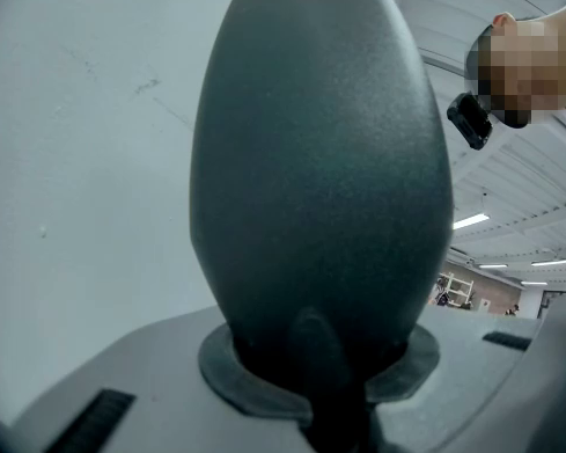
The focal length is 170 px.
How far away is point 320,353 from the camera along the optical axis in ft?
0.231

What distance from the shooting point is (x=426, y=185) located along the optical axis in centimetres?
4.7

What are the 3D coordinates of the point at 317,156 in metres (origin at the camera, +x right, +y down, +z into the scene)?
(0.011, -0.023, 0.054)

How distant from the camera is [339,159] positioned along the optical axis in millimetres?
52

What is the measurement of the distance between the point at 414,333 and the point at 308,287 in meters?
0.073

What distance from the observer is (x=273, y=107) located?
0.053 metres

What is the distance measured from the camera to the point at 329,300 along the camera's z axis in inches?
2.47

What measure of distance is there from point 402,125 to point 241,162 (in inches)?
2.31

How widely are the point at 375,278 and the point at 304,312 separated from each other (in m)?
0.031

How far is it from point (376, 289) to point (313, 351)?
42 millimetres

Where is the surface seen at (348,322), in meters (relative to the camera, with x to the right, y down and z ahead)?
(0.026, 0.040, 0.065)

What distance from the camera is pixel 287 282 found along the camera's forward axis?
2.48 inches

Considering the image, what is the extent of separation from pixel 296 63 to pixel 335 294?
89 mm

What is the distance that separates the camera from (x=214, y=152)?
0.061m

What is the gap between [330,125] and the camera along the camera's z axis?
0.051 meters

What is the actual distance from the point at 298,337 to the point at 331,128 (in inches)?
3.35

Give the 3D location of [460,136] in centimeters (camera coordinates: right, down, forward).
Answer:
(185.6, -94.1, 111.4)

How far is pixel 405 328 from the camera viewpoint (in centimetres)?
6.3
